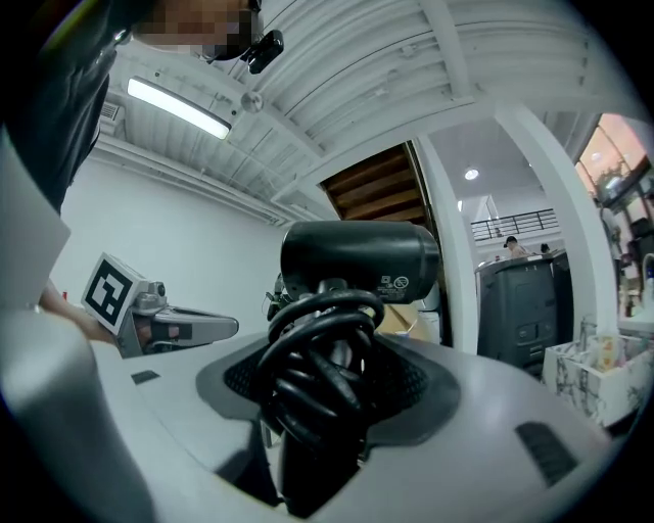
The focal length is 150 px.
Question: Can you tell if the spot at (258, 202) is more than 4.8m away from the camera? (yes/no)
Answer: no

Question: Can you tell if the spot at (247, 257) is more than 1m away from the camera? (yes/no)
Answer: yes

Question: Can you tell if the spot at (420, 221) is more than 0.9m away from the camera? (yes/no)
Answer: yes

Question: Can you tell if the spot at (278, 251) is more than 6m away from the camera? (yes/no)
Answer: no

